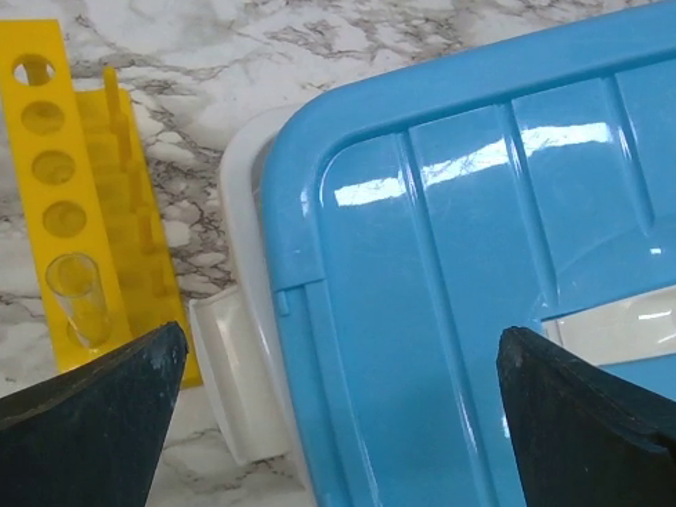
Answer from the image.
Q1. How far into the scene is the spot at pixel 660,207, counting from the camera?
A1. roughly 19.9 centimetres

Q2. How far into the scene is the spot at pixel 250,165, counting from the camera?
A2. roughly 25.5 centimetres

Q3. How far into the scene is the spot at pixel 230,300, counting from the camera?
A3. roughly 25.5 centimetres

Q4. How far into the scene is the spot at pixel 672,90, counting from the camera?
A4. roughly 20.1 centimetres

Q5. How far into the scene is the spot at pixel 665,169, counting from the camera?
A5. roughly 20.0 centimetres

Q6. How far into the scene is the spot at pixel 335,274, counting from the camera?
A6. roughly 20.9 centimetres

